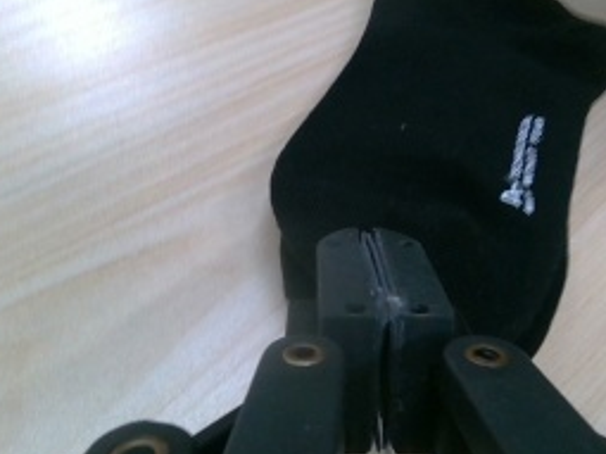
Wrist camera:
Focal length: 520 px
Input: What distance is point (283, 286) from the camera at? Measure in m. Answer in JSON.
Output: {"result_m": 0.136}
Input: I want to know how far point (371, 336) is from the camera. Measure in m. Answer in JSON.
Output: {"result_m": 0.079}
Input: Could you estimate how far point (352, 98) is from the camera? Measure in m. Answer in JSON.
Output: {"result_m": 0.177}
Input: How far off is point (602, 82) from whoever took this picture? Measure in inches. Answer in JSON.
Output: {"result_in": 8.0}
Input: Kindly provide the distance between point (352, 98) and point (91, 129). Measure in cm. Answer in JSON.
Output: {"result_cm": 8.5}
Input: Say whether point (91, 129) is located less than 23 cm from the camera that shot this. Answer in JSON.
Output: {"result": true}
